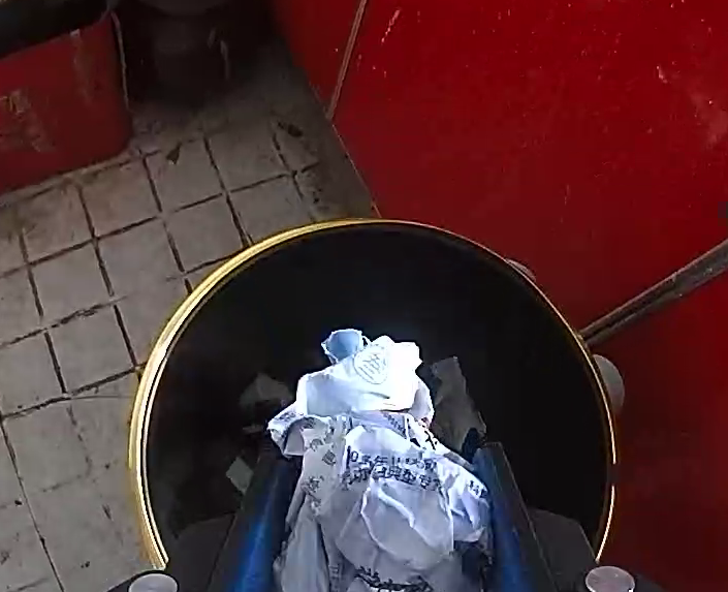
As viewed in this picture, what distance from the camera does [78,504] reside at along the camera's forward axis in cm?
70.4

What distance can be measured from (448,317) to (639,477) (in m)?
0.233

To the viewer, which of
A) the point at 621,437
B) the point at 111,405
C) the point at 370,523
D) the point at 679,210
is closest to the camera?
the point at 370,523

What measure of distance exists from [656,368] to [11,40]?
28.03 inches

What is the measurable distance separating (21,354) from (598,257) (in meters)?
0.709

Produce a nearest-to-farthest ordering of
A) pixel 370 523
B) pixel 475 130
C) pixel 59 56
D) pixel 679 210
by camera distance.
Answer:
pixel 370 523 → pixel 679 210 → pixel 475 130 → pixel 59 56

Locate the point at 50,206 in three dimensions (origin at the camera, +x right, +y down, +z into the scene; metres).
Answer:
(-0.455, -0.132, 0.832)

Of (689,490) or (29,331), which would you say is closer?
(689,490)

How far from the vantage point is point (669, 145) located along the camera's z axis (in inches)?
13.10

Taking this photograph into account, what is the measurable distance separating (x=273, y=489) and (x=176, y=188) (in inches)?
33.00

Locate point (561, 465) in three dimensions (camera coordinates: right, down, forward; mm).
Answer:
(115, 99, 348)

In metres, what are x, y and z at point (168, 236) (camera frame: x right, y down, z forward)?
(-0.272, -0.084, 0.853)

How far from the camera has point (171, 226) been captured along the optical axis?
0.858m

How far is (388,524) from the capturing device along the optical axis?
9.6 cm

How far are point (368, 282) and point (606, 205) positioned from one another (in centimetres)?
17.3

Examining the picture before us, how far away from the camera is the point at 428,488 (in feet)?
0.328

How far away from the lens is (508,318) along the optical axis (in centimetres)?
35.9

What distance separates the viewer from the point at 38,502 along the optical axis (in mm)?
693

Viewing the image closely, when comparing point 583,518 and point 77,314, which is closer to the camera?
point 583,518

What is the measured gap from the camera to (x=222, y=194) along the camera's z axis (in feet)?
2.923

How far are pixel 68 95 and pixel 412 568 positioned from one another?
777mm

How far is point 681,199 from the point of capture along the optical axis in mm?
340

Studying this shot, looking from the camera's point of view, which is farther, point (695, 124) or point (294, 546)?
point (695, 124)
